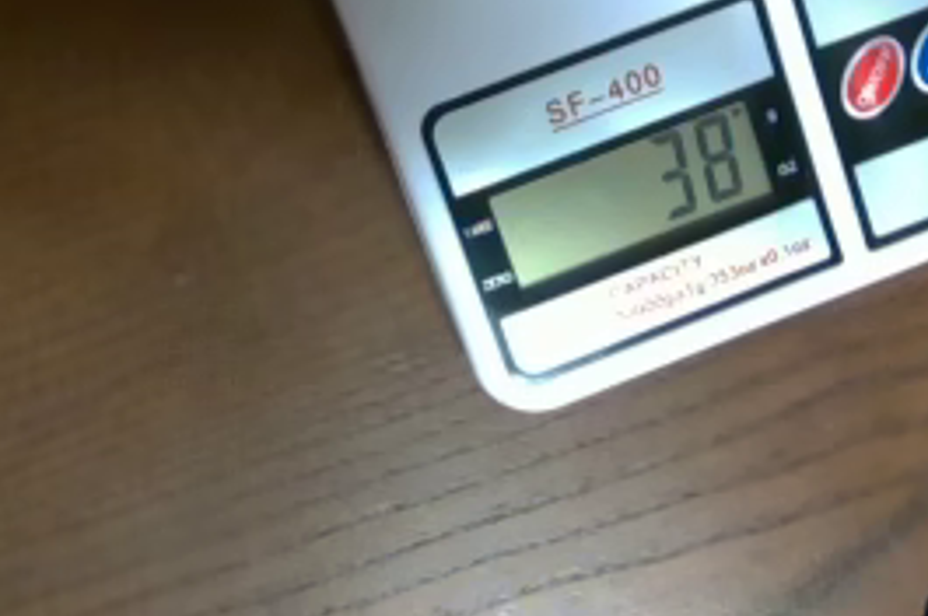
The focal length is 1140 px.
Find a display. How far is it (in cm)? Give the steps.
Position in the image: (677, 176)
Opposite edges: (506, 242), (758, 145)
Apparent size = √((758 − 506)² + (242 − 145)²) = 270 px
Real size ≈ 5.1 cm
Depth = focal length × real size ÷ apparent size = 1140 × 5.1 ÷ 270 = 21.5 cm
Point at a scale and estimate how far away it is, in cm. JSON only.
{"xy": [761, 22], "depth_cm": 21.0}
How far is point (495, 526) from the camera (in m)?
0.232
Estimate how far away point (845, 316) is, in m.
0.235
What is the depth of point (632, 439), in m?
0.233
